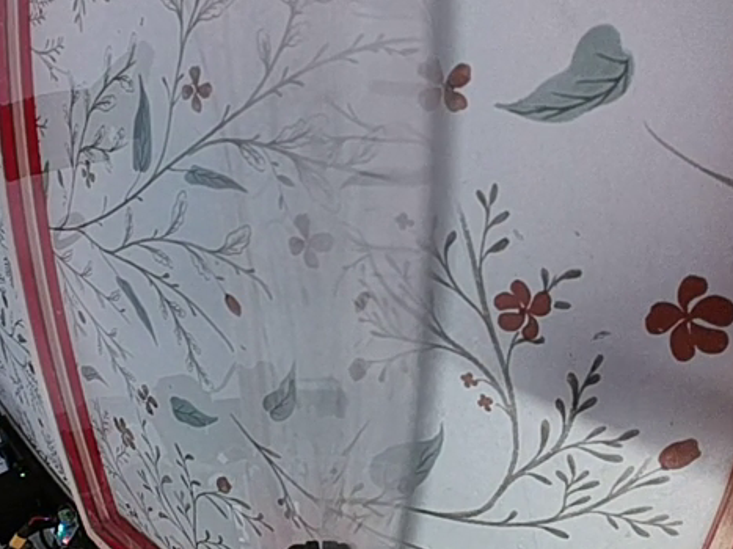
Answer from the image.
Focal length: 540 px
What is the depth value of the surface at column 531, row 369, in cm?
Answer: 11.2
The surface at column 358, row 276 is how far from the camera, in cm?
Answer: 13.2
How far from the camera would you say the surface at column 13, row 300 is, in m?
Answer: 0.319
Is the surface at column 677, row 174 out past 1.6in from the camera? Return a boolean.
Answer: true
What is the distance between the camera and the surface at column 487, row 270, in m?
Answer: 0.112
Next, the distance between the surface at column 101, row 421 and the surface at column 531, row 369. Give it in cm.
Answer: 24.7
